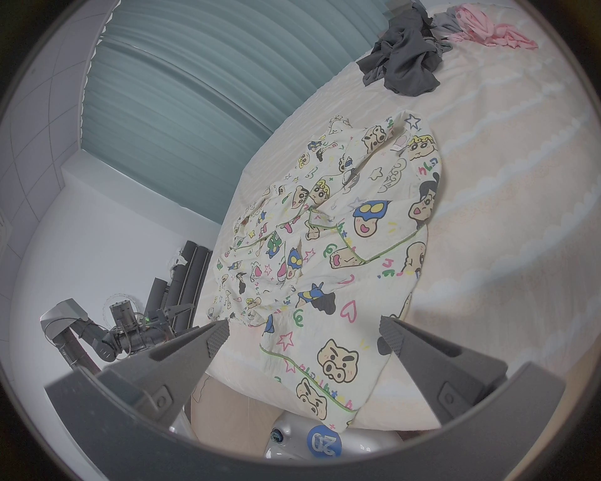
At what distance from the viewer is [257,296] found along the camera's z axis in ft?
0.941

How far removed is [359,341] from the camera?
13.2 centimetres

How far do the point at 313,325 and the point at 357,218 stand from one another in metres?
0.133

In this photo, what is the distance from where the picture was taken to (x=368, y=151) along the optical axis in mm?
220

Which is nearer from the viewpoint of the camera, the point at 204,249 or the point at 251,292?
the point at 251,292

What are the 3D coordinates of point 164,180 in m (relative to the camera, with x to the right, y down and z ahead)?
(-1.829, -0.807, 1.698)

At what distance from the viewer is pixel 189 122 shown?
46.42 inches

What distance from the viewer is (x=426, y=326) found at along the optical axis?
0.328ft

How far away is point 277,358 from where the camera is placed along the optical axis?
0.185 m

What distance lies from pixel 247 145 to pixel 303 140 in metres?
1.271

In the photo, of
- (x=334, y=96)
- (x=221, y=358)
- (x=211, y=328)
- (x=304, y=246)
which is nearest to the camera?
(x=211, y=328)

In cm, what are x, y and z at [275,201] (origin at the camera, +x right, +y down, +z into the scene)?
(-6.5, -10.3, 42.0)

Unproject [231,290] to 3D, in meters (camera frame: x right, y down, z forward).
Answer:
(-0.177, 0.130, 0.388)

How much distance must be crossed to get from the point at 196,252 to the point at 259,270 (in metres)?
2.209

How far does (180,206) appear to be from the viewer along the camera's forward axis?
2137 mm

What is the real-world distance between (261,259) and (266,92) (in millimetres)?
1502

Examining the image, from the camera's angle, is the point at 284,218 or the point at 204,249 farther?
the point at 204,249

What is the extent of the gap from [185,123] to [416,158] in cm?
196.8

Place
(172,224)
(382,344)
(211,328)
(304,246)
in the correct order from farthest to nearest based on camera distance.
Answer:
(172,224)
(304,246)
(382,344)
(211,328)

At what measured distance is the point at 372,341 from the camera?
0.124m

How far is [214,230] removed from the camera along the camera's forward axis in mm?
2388

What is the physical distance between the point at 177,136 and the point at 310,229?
199.7cm

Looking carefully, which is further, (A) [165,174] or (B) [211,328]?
(A) [165,174]
